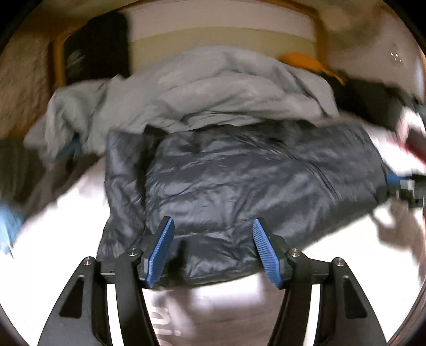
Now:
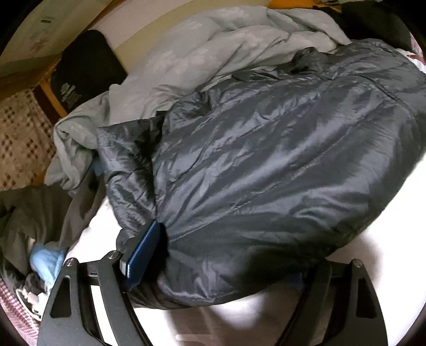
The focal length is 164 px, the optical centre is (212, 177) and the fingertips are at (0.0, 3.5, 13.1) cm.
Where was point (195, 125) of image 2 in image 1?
[186, 160]
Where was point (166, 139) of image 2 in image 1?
[160, 160]
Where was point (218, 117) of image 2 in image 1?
[206, 163]
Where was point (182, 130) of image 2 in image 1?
[173, 158]
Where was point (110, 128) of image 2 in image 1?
[121, 134]
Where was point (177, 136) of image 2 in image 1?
[169, 162]
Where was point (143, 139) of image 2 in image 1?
[144, 153]
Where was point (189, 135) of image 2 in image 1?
[180, 166]
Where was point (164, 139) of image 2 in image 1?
[158, 159]
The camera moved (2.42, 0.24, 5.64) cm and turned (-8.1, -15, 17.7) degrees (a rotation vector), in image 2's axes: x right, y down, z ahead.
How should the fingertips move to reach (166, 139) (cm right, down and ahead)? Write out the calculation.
Same point in image 1: (160, 160)
Lens distortion: small
With the camera's turn undone = (160, 160) rotated by (8.1, 15, -17.7) degrees = (197, 148)
Parallax in x = 197 − 166 = 31 px
Pixels from centre = 197 − 212 = -15 px
Depth = (focal length × move right − pixels from centre × move ahead) / parallax = (164 × 2.42 − (-15) × 5.64) / 31 = (396.88 − (-84.6)) / 31 = 481.48 / 31 = 15.5 cm
Right of the camera ≈ -4.5 cm
Down from the camera ≈ -3.8 cm
Offset = (right, down, depth) − fingertips = (-4.5, -3.8, 15.5) − (0.0, 3.5, 13.1) = (-4.5, -7.3, 2.4) cm
Between the fingers? no
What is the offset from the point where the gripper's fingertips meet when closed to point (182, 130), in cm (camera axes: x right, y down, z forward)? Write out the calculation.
Same point in image 1: (173, 158)
Lens distortion: small
With the camera's turn undone = (173, 158) rotated by (8.1, 15, -17.7) degrees = (208, 141)
Parallax in x = 208 − 182 = 26 px
Pixels from centre = 208 − 212 = -4 px
Depth = (focal length × move right − pixels from centre × move ahead) / parallax = (164 × 2.42 − (-4) × 5.64) / 26 = (396.88 − (-22.56)) / 26 = 419.44 / 26 = 16.1 cm
Right of the camera ≈ -3.0 cm
Down from the camera ≈ -4.8 cm
Offset = (right, down, depth) − fingertips = (-3.0, -4.8, 16.1) − (0.0, 3.5, 13.1) = (-3.0, -8.3, 3.0) cm
Between the fingers? no
